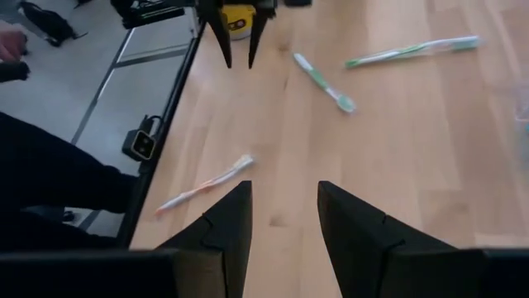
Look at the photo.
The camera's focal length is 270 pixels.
To bring the tool in line with the toothbrush at (345, 103), nudge it right.
From where the picture was taken, the toothbrush at (345, 103) is about 41.6 cm away.
